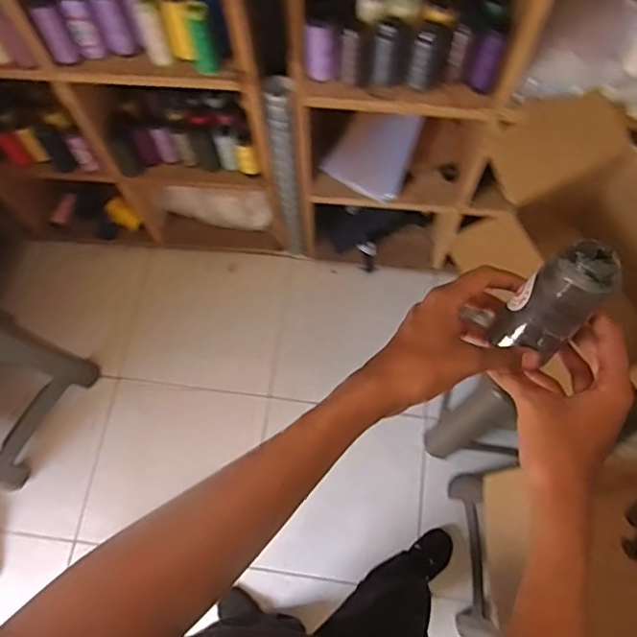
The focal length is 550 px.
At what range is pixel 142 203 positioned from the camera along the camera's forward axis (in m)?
1.433

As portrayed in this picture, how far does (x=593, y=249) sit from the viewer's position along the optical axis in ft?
1.148

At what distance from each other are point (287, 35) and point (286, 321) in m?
0.778

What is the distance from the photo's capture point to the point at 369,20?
2.866 ft

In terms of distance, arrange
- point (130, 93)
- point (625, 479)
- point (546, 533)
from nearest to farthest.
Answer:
point (546, 533) < point (625, 479) < point (130, 93)

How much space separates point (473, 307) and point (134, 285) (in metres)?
1.263

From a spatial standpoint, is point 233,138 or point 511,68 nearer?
point 511,68

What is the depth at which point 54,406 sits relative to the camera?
1.324 meters

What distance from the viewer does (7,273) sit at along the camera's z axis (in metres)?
1.492

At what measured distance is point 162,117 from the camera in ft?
3.828

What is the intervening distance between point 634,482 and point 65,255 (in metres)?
1.421

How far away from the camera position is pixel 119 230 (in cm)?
154.7

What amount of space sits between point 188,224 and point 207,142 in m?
0.430

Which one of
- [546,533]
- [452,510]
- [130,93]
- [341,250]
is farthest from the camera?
[341,250]

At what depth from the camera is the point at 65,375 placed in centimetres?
132.9

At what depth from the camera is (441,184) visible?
47.97 inches

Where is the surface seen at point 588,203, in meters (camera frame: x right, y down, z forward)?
(0.434, -0.184, 0.893)

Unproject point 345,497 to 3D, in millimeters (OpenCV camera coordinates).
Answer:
(69, 452, 1401)

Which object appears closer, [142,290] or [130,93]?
[130,93]

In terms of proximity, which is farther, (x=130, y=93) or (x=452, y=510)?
(x=452, y=510)

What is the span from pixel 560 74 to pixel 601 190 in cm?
18.9

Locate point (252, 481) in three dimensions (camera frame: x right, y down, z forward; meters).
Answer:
(-0.038, 0.095, 0.324)

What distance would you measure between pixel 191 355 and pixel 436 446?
27.32 inches
